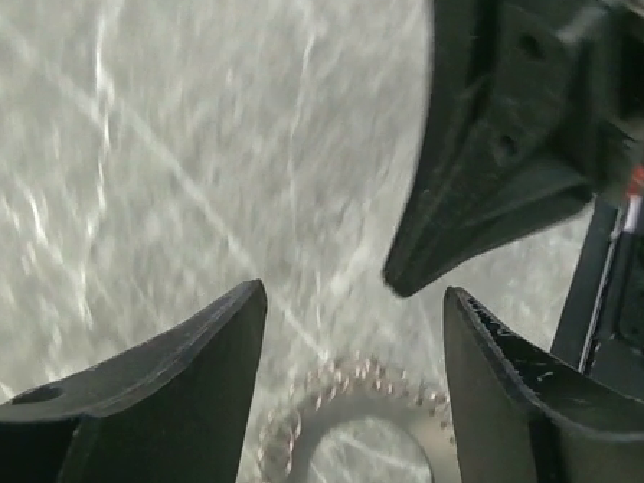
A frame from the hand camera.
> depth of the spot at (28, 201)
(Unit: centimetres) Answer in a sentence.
The distance from the camera to the spot at (28, 201) is 42.3 cm.
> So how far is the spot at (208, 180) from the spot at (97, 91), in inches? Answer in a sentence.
Measured point to point, the spot at (208, 180) and the spot at (97, 91) are 4.9 in apart.
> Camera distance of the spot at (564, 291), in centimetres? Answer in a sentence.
The distance from the camera to the spot at (564, 291) is 47.0 cm.
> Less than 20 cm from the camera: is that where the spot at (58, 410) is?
Yes
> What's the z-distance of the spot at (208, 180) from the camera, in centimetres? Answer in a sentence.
The spot at (208, 180) sits 45.9 cm from the camera.
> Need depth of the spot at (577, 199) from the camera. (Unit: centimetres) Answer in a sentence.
The distance between the lens and the spot at (577, 199) is 19.4 cm.
